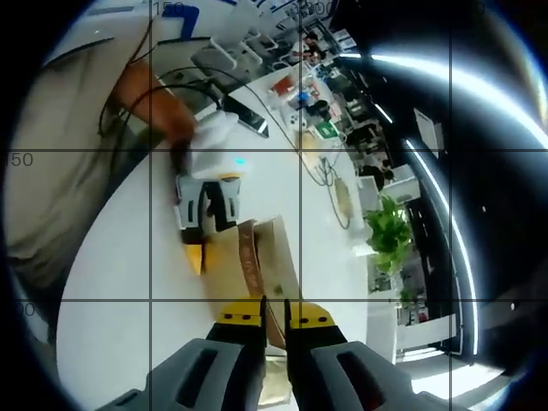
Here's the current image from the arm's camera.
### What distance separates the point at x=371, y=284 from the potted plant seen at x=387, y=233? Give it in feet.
10.5

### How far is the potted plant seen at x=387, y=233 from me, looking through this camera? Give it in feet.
2.3

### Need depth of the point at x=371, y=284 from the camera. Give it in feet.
10.6

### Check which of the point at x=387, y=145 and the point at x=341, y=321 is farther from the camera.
point at x=387, y=145

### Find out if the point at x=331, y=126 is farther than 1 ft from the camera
Yep

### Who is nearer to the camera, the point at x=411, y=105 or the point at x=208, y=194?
point at x=208, y=194

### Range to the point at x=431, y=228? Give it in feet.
13.7

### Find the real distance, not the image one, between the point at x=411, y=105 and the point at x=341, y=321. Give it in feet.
16.3

